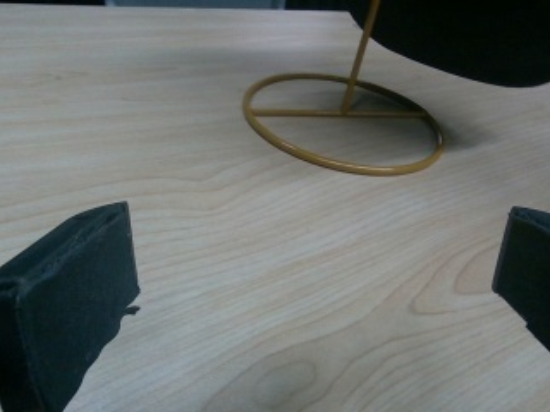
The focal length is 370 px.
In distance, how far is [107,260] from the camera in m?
0.079

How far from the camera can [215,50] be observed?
0.380 metres

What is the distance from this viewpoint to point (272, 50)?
40.3cm

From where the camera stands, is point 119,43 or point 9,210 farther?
point 119,43

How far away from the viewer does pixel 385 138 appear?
0.282m

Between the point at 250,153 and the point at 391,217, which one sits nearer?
the point at 391,217

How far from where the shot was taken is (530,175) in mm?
269

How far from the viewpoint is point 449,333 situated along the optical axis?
0.155m

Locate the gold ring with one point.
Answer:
(342,124)

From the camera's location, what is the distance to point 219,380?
0.129m

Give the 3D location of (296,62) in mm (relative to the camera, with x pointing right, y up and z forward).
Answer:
(22, 149, 385)

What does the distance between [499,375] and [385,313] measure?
4.8 cm

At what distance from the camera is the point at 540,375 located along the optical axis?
146 mm

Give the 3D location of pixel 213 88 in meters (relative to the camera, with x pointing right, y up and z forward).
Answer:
(-0.051, 0.098, 0.311)

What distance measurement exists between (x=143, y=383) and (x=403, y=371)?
9.4cm

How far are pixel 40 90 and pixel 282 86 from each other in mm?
187

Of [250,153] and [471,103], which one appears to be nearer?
[250,153]
